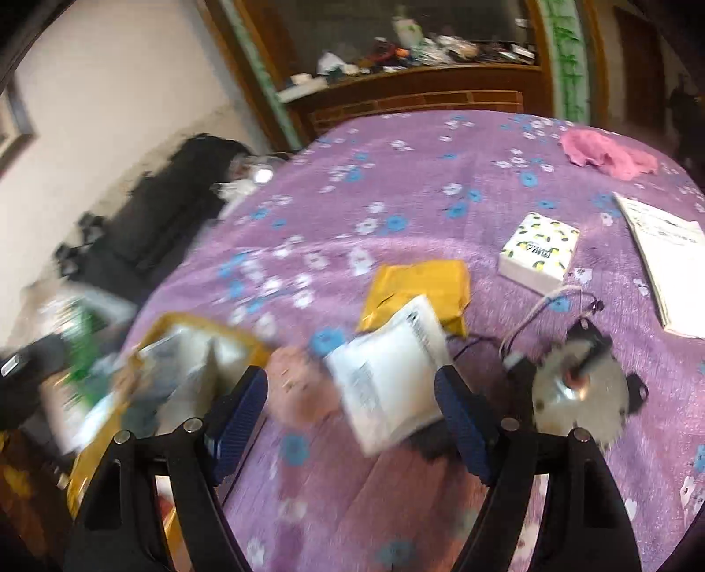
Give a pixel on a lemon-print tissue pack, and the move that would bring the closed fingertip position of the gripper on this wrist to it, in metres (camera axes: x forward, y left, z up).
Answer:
(540, 251), offset (0.033, -0.138, 0.070)

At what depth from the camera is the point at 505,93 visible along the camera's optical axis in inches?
26.69

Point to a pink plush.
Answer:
(300,387)

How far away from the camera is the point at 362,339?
0.615 ft

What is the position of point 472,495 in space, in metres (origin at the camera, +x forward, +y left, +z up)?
(0.108, -0.066, -0.110)

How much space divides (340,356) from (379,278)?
69 millimetres

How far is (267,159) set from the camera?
1020 mm

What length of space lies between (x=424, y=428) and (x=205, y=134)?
5.192 feet

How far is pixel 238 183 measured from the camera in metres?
1.008

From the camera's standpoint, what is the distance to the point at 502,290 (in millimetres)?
180

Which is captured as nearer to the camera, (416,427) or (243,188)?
(416,427)

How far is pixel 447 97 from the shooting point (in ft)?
2.598

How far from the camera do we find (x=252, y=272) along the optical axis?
0.878ft

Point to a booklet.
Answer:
(670, 264)

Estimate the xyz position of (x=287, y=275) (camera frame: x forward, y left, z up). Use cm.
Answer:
(26.2, 6.3, 2.1)

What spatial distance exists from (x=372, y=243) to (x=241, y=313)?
14.1 centimetres

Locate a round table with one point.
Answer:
(441, 176)

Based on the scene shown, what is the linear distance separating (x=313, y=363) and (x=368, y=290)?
80mm

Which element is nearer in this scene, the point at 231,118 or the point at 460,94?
the point at 460,94

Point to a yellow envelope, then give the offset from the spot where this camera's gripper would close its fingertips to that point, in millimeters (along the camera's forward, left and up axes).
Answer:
[419,282], offset (53, -45, 46)

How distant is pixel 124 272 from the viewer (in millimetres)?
811

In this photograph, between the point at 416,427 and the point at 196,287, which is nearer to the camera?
the point at 416,427

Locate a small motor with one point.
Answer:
(577, 392)
